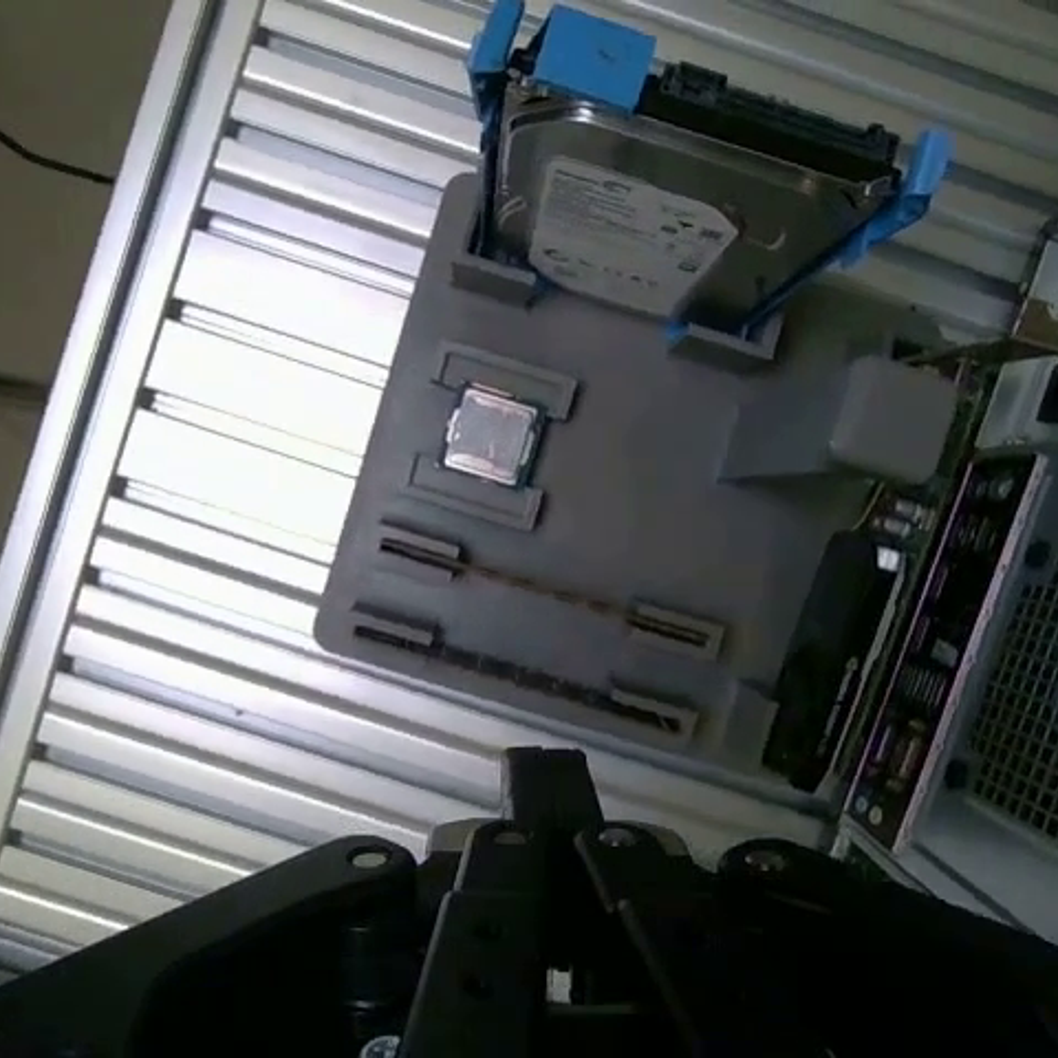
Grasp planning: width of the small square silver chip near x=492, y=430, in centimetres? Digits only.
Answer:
3.6
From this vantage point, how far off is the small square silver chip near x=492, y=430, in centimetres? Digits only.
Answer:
34.8
